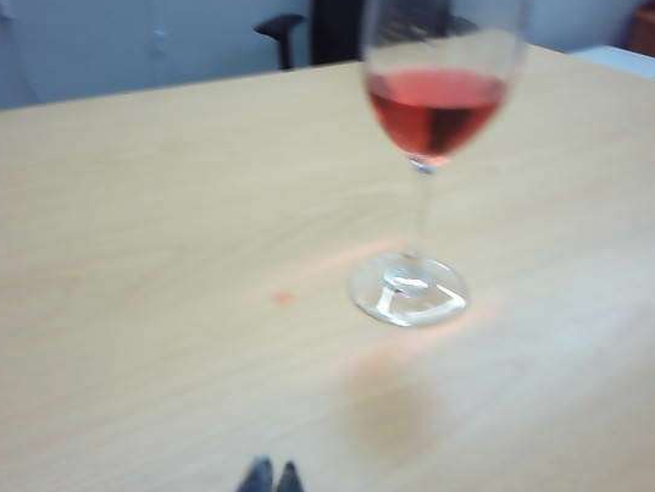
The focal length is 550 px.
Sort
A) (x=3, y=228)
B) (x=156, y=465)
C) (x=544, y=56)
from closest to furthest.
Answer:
(x=156, y=465)
(x=3, y=228)
(x=544, y=56)

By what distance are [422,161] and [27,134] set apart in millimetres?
446

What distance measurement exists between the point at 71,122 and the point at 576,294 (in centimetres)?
51.3

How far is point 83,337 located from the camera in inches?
12.23

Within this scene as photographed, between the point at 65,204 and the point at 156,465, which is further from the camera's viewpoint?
the point at 65,204

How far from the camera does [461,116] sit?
251 millimetres

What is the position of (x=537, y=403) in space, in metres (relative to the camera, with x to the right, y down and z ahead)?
(0.104, 0.078, 0.274)

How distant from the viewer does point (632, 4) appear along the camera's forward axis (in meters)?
2.48

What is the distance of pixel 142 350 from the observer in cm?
30.3

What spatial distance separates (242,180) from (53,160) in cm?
17.7

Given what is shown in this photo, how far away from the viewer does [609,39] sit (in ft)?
8.28

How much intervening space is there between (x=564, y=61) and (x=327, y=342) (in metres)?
0.69

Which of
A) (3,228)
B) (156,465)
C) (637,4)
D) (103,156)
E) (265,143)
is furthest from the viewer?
(637,4)

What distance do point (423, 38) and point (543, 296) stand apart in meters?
0.19

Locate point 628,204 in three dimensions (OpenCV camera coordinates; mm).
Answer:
(244, -34, 451)

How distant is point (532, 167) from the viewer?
51.0 centimetres

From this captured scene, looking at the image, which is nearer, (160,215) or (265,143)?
(160,215)

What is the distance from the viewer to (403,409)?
0.27m

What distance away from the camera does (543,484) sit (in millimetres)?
237

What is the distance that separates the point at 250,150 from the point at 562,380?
1.156ft

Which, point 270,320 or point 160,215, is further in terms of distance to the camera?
point 160,215

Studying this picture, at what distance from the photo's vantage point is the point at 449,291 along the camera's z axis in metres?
0.35

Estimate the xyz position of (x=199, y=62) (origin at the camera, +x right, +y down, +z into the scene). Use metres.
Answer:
(-0.405, -0.578, 1.773)
